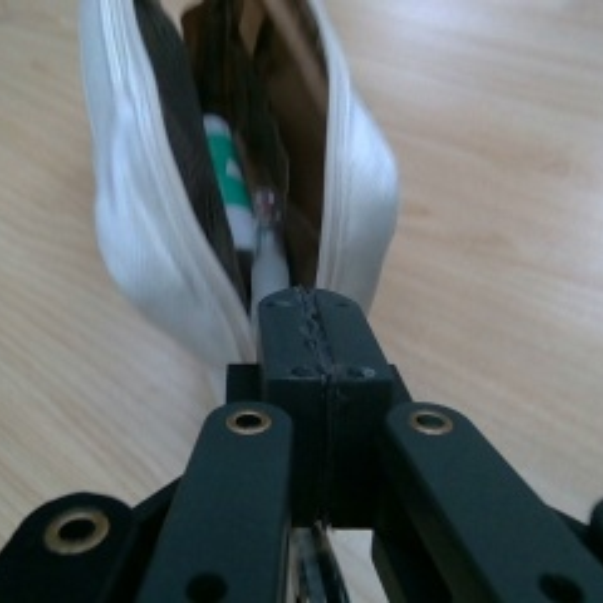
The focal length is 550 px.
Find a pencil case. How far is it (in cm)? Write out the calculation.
Pixel: (152, 56)
Opposite edges: (97, 189), (393, 163)
Size in the image = √((393 − 97)² + (189 − 163)²) = 297 px
Physical size ≈ 7.2 cm
Distance from the camera = focal length × physical size / size in the image = 550 × 7.2 / 297 = 13.3 cm
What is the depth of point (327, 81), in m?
0.142
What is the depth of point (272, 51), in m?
0.201
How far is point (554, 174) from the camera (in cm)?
26.1
